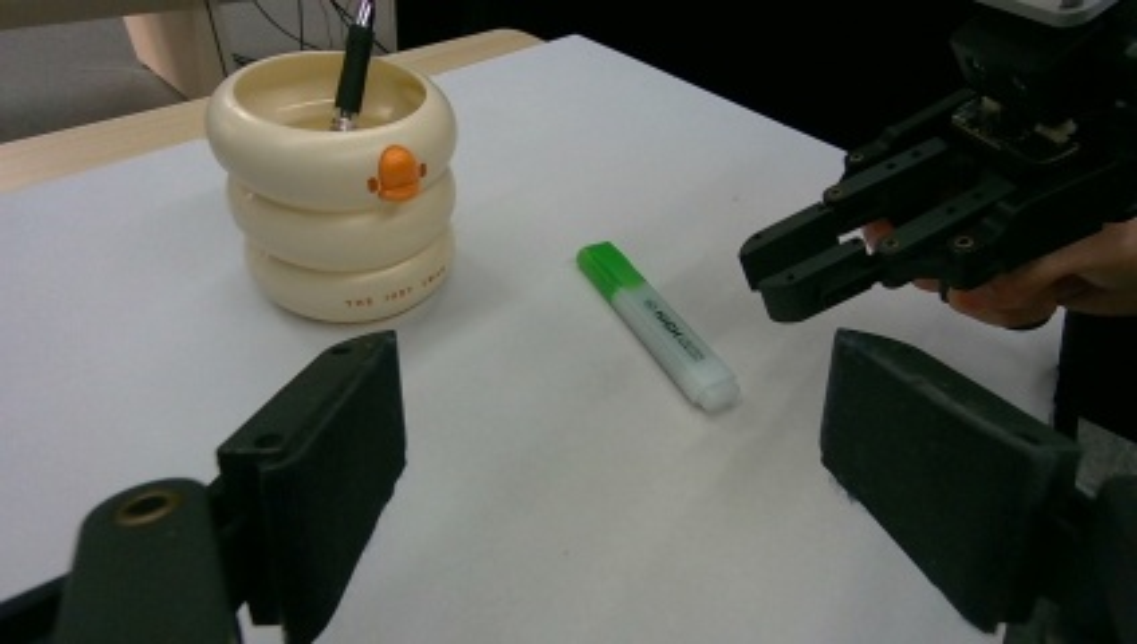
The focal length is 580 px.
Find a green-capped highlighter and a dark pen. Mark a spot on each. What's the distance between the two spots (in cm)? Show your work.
Green-capped highlighter: pixel (658, 326), depth ≈ 29.6 cm
Dark pen: pixel (355, 63), depth ≈ 24.8 cm
Gap in the image plane ≈ 17.8 cm
Depth gap = 29.6 - 24.8 = 4.8 cm
Total distance = √(gap in the image plane² + depth gap²) = √(17.8² + 4.8²) = 18.4 cm
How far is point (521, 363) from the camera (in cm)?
28.4
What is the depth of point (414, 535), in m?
0.215
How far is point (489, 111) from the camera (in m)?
0.472
